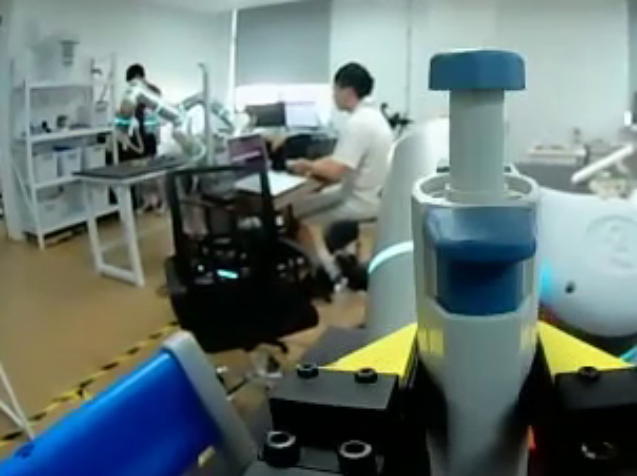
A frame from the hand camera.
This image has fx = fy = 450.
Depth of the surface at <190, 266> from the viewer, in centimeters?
168 cm.
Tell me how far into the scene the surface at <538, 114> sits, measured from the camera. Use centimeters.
444 cm.
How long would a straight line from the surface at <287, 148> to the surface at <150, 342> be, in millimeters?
2652 mm.
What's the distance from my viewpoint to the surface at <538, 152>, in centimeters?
325 cm.
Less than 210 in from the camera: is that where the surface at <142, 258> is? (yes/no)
Yes.
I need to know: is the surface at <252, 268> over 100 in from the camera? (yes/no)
No.
